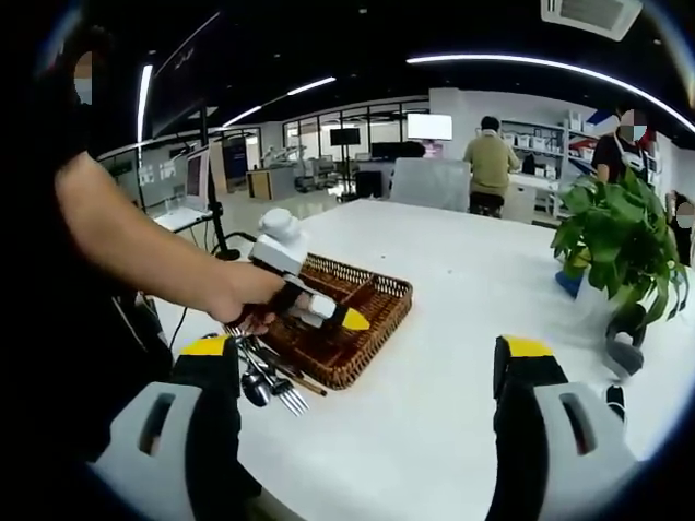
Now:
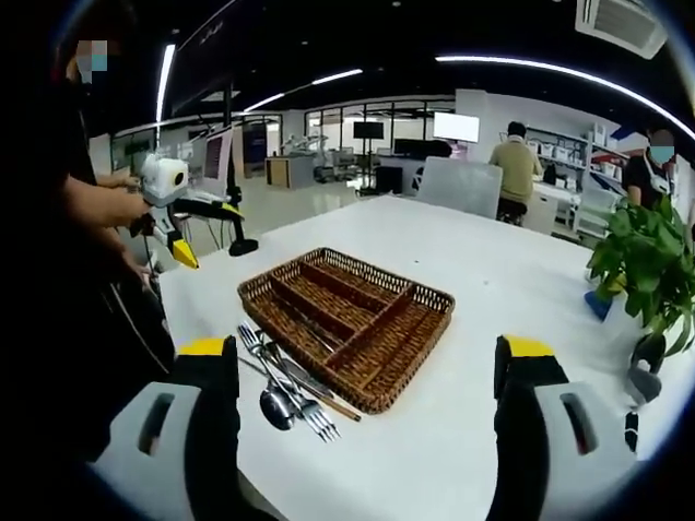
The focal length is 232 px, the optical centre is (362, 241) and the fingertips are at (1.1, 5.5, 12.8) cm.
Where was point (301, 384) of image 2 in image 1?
[276, 366]
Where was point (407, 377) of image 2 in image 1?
[368, 356]
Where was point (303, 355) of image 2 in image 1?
[278, 342]
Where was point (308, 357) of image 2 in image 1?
[282, 344]
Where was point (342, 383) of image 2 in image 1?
[312, 364]
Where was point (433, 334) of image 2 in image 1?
[390, 317]
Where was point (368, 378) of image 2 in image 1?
[334, 359]
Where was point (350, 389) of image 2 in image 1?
[318, 369]
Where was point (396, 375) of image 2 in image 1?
[359, 355]
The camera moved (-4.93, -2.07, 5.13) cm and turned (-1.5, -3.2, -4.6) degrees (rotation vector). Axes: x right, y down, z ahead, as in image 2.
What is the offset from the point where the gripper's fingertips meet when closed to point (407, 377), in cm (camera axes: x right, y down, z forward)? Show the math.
Match in image 1: (368, 356)
Lens distortion: too large to triangulate
Estimated depth ≈ 26.6 cm
Right of the camera ≈ 5.9 cm
Down from the camera ≈ 18.1 cm
Offset = (right, down, depth) - fingertips = (5.9, 18.1, 26.6) - (1.1, 5.5, 12.8) = (4.8, 12.6, 13.8) cm
Between the fingers? no
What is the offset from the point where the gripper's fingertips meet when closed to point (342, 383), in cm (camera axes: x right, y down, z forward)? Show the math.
Match in image 1: (312, 364)
Lens distortion: too large to triangulate
Estimated depth ≈ 24.8 cm
Right of the camera ≈ -2.5 cm
Down from the camera ≈ 17.8 cm
Offset = (right, down, depth) - fingertips = (-2.5, 17.8, 24.8) - (1.1, 5.5, 12.8) = (-3.6, 12.3, 12.0) cm
Between the fingers? no
